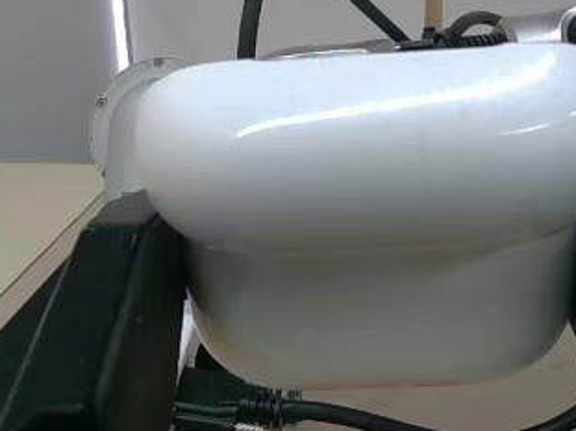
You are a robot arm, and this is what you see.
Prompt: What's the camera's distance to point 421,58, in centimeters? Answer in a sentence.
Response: Point 421,58 sits 8.0 cm from the camera.

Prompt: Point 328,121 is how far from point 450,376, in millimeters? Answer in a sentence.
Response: The distance from point 450,376 to point 328,121 is 42 mm.

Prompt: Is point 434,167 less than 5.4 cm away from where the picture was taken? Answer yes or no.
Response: No.

